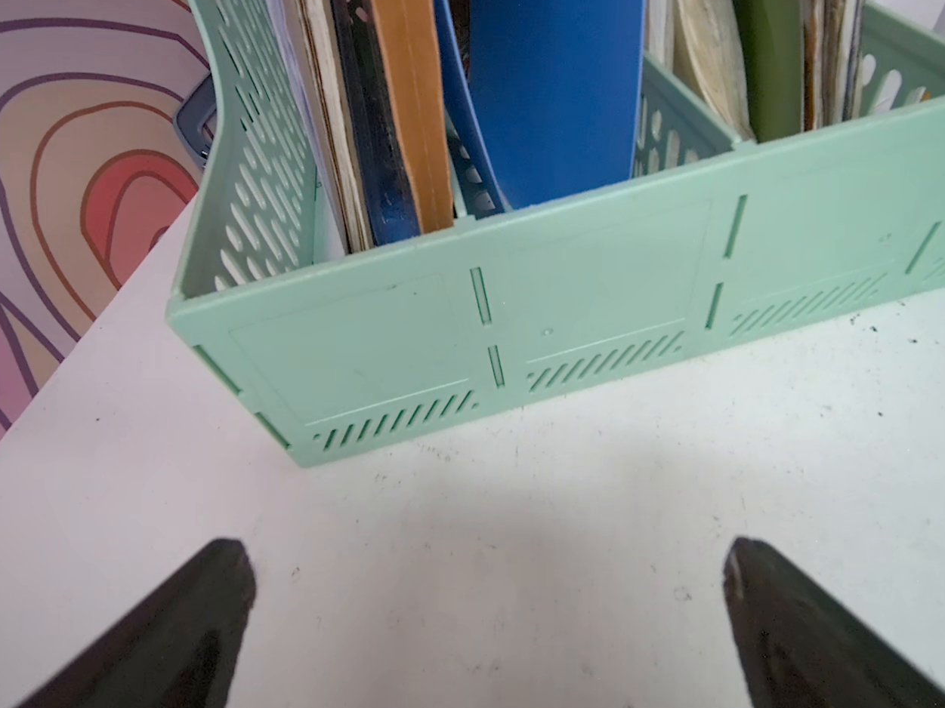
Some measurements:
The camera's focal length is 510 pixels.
Measured left/right from the fingertips, the basket seen at (745, 241) sits 84 mm right.
Measured along the approach axis, the fingertips are short of the basket seen at (745, 241) by 87 mm.
